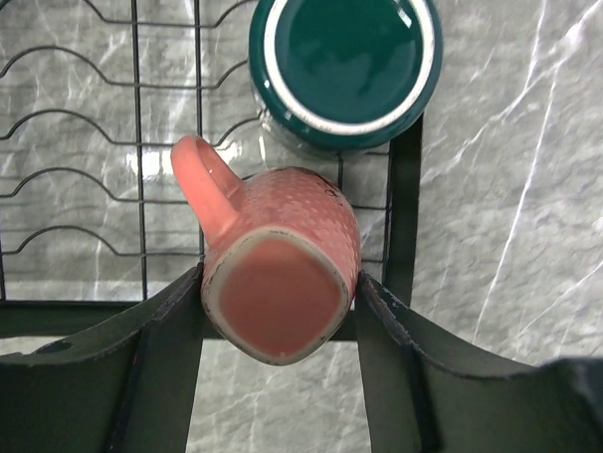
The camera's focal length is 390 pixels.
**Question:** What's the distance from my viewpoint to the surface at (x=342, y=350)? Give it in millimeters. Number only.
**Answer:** 296

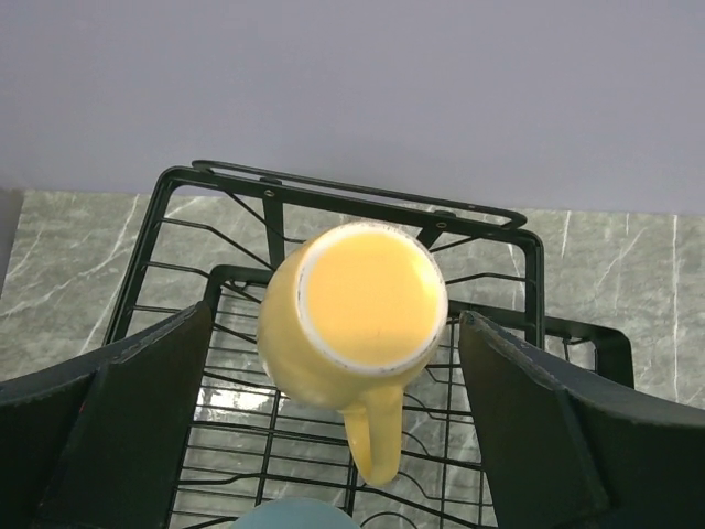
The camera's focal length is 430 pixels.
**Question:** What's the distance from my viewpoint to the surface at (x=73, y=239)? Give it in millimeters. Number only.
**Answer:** 445

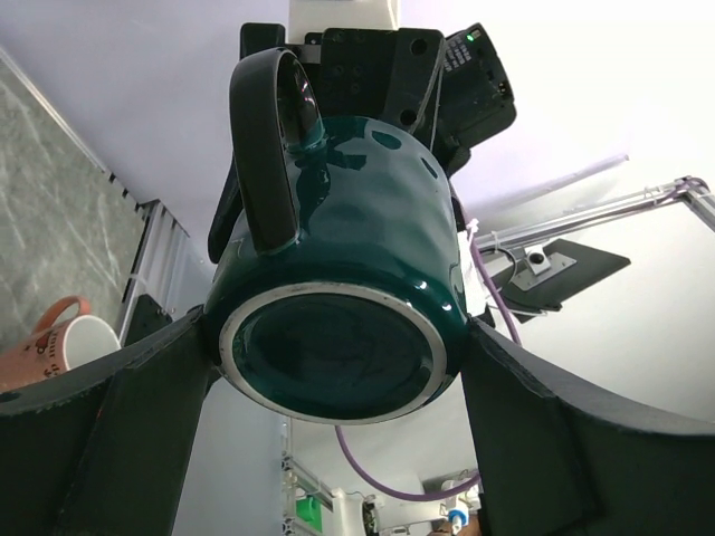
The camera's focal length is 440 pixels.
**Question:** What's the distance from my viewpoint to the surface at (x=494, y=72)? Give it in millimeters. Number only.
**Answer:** 268

